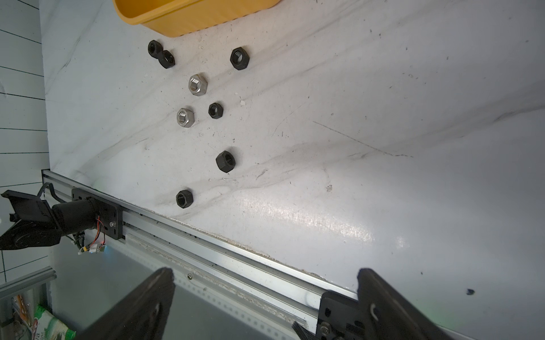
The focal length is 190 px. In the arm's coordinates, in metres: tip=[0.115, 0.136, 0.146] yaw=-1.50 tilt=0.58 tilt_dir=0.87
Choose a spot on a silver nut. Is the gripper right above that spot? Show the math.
Silver nut: pixel (184, 116)
Going straight down, the gripper lands at: (317, 209)
Error right in the image ≈ -0.199 m
Error up in the image ≈ 0.111 m
Image right, in the arm's axes = (cos(yaw), sin(yaw)) = (cos(-1.50), sin(-1.50)) = (0.071, -0.997)
Image up, in the arm's axes = (-sin(yaw), cos(yaw)) = (0.997, 0.071)
Move = error right × image right + error up × image up = -0.199 × (0.071, -0.997) + 0.111 × (0.997, 0.071) = (0.097, 0.206) m
Goal = tip + move = (0.115, 0.136) + (0.097, 0.206) = (0.212, 0.342) m
Length of the move = √(0.097² + 0.206²) = 0.228 m
Lined up (within 0.02 m)? 0.228 ≥ 0.02, so no
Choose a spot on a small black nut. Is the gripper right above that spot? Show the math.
Small black nut: pixel (184, 197)
Going straight down, the gripper lands at: (317, 209)
Error right in the image ≈ -0.198 m
Error up in the image ≈ -0.004 m
Image right, in the arm's axes = (cos(yaw), sin(yaw)) = (cos(-1.50), sin(-1.50)) = (0.071, -0.997)
Image up, in the arm's axes = (-sin(yaw), cos(yaw)) = (0.997, 0.071)
Move = error right × image right + error up × image up = -0.198 × (0.071, -0.997) + (-0.004) × (0.997, 0.071) = (-0.018, 0.197) m
Goal = tip + move = (0.115, 0.136) + (-0.018, 0.197) = (0.097, 0.333) m
Length of the move = √((-0.018)² + 0.197²) = 0.198 m
Lined up (within 0.02 m)? 0.198 ≥ 0.02, so no
